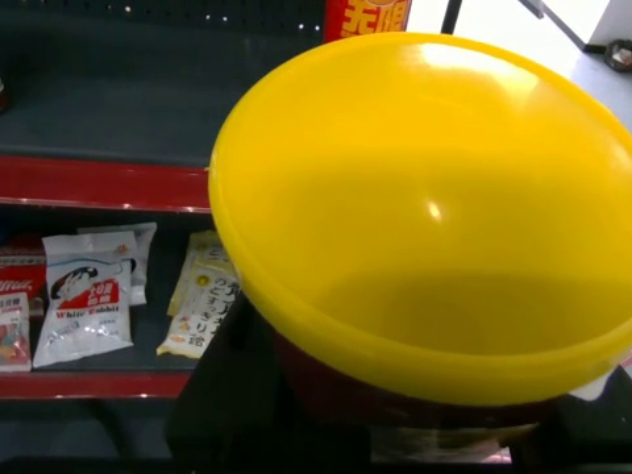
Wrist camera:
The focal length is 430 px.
Along the optical axis, the spot at pixel (142,300) is offset behind the spot at pixel (262,25) by 0.173 m.
The nearer to the camera, of the spot at pixel (83,420) and the spot at pixel (61,45), is the spot at pixel (61,45).
Seen from the camera, the spot at pixel (191,38) lies at a depth of 0.560 m.
Looking through the camera, the spot at pixel (228,61) is about 0.525 m away.
The straight-line distance between the spot at pixel (178,78) and the spot at pixel (142,300) is 0.420 m.
The distance between the lens and the spot at pixel (178,78) is 0.485 m.
